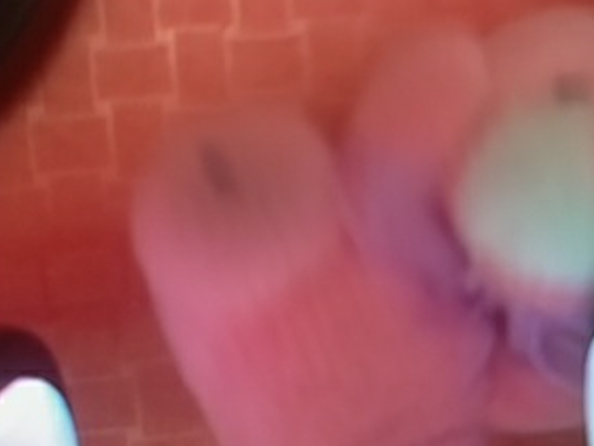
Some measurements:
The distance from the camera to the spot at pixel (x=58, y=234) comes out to 87 millimeters.
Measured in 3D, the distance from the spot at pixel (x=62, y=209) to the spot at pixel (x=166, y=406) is 27 millimeters.
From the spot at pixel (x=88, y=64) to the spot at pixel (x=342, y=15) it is 32 millimeters.
